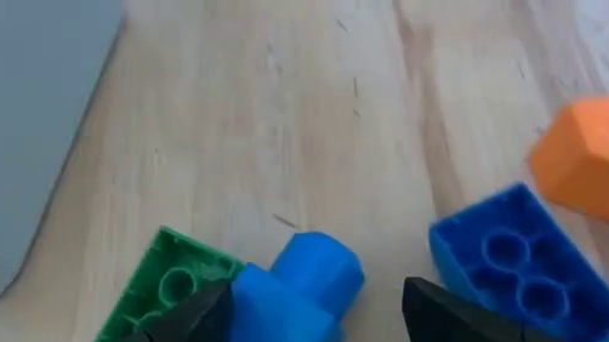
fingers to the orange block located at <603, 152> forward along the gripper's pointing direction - 1.3 cm
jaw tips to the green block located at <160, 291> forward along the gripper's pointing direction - 1.6 cm
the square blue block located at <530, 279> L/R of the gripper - right
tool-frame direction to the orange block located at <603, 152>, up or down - up
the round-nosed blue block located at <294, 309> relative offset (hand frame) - 0.6 cm to the left; 0.5 cm down; 0.1 cm back
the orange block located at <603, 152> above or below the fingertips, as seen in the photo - above
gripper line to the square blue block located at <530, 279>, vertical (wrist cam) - 0.2 cm up
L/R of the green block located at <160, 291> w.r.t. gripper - left
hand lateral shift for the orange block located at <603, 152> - 8.1 cm to the right
